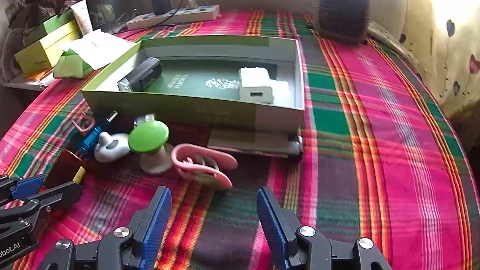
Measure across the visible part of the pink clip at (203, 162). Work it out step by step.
Actual size ≈ 2.6 cm
Opposite edges: (198, 182), (207, 148)
Size in the image = √((207 - 198)² + (182 - 148)²) = 35 px
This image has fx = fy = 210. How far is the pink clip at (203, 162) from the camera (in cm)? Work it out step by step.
Distance = focal length × actual size / size in the image = 210 × 2.6 / 35 = 15.6 cm
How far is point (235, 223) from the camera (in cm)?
13.2
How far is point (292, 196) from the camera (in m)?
0.139
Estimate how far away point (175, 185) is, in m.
0.158
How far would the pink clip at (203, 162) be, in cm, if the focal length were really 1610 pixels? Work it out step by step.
Distance = focal length × actual size / size in the image = 1610 × 2.6 / 35 = 119.6 cm
